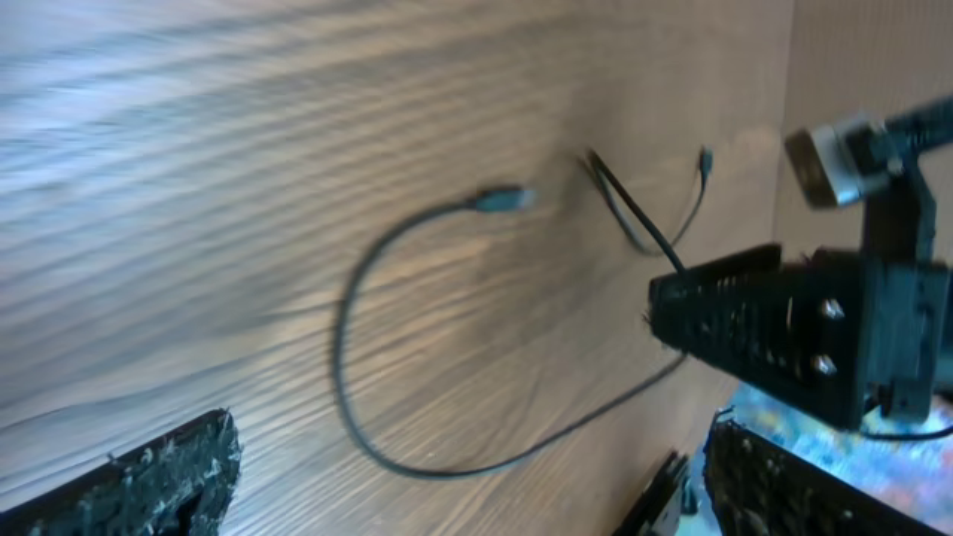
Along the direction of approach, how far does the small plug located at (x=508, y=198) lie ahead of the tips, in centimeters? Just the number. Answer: 20.6
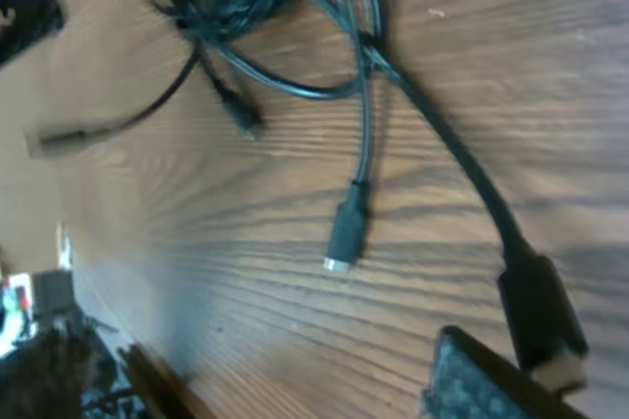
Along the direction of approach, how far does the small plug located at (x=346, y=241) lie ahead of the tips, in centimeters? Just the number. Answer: 9.6
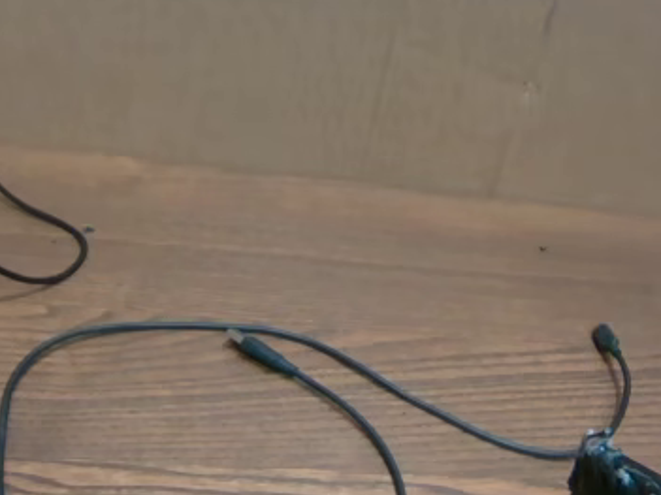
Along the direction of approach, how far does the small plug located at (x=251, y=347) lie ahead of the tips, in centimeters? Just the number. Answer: 23.9
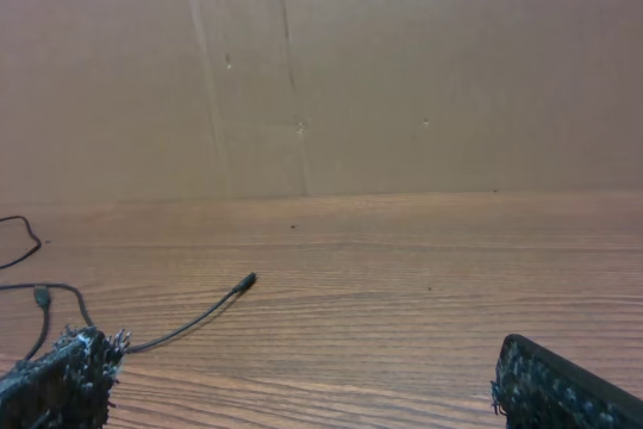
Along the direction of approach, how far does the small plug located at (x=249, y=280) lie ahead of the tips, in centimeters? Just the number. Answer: 29.8
